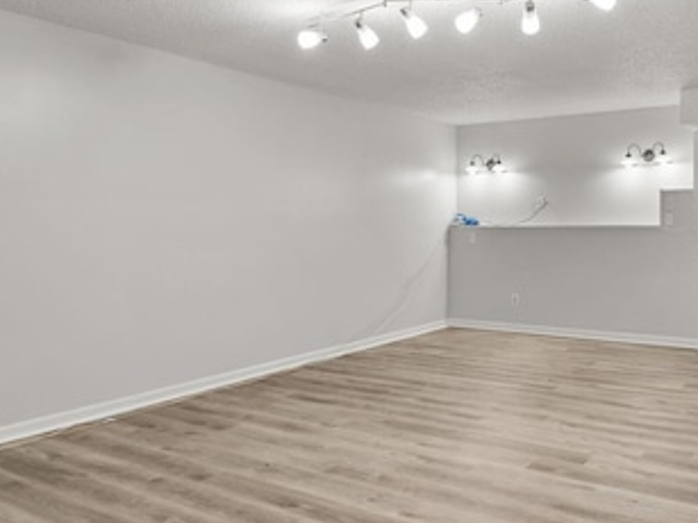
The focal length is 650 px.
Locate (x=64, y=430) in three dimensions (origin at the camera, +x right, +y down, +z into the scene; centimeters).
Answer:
(-163, 98, 429)

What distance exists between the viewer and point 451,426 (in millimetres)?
3990

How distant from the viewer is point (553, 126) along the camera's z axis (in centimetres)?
692

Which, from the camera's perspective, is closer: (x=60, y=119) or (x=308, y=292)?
(x=60, y=119)

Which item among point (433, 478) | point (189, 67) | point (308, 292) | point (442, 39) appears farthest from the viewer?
point (308, 292)

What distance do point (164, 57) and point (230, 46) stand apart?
0.54 m

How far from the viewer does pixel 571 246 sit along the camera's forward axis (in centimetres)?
674

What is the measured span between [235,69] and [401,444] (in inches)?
125

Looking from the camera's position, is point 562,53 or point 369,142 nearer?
point 562,53

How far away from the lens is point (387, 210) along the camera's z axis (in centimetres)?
677

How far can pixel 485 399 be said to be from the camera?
180 inches

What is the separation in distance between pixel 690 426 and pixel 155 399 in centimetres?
351

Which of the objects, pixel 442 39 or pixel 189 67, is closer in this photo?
pixel 442 39

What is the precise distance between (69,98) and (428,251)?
4150 mm

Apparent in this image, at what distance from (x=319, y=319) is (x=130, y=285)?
6.04 ft

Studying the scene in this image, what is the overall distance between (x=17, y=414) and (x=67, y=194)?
1.31 meters

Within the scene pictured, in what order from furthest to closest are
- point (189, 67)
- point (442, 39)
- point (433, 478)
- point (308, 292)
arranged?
point (308, 292) → point (189, 67) → point (442, 39) → point (433, 478)

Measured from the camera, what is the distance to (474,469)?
327cm

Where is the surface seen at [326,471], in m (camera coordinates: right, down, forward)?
(-0.08, 1.02, 3.36)

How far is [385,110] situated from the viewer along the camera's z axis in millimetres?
6650

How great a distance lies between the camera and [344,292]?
6283 mm

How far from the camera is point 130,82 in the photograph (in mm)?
4623

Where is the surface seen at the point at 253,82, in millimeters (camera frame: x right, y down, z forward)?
(-738, -1464, 5355)
